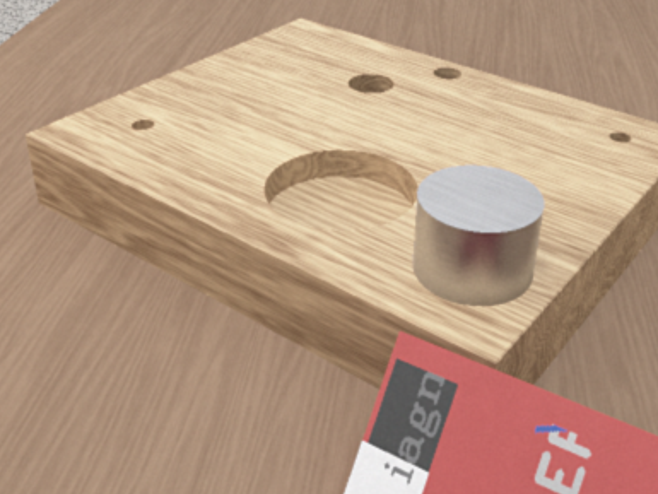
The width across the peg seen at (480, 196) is 3.7 centimetres.
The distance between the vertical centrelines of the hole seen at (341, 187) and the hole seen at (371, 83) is 9.0 centimetres.
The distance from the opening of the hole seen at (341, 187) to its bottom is 1.2 centimetres.
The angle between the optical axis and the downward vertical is 54 degrees.
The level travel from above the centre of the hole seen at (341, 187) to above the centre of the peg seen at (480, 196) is 6.2 centimetres.
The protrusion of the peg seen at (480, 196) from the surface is 2.6 centimetres.
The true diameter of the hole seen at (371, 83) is 2.1 centimetres.
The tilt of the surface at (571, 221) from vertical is 90 degrees.
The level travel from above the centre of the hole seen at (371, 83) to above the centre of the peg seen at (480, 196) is 13.8 centimetres.
